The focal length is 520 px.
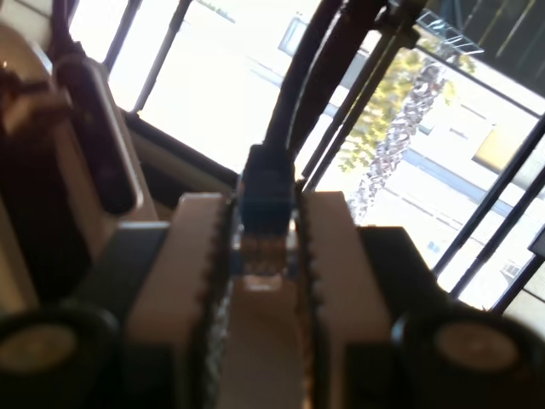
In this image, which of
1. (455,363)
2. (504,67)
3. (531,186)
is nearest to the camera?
(455,363)

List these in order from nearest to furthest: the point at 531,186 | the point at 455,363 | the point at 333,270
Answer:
the point at 455,363 → the point at 333,270 → the point at 531,186

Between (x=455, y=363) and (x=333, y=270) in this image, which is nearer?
(x=455, y=363)

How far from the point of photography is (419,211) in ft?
9.497

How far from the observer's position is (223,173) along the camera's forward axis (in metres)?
2.519

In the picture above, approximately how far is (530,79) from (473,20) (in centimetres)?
45.2

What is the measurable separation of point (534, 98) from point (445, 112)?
1.536 feet

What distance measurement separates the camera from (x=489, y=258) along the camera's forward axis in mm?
2474

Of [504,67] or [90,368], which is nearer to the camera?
[90,368]

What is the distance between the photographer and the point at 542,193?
239.7cm

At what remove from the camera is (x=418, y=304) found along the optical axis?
0.078 m

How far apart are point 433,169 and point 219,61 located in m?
1.374

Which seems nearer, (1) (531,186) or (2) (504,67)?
(1) (531,186)

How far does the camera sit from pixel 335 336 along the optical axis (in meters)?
0.071

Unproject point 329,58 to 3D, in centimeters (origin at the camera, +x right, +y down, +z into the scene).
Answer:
(25.2, -64.3, 224.1)

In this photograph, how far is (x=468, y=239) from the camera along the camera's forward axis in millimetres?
2543

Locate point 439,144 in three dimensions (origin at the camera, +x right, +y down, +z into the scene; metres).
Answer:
(0.957, -0.358, 2.947)

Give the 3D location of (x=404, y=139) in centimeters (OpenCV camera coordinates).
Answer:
(76.2, -39.1, 296.7)

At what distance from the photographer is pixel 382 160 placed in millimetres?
3010

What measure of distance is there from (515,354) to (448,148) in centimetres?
306.2

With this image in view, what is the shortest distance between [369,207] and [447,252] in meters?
0.644

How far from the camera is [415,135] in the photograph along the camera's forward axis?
116.29 inches

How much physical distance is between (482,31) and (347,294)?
10.118 ft
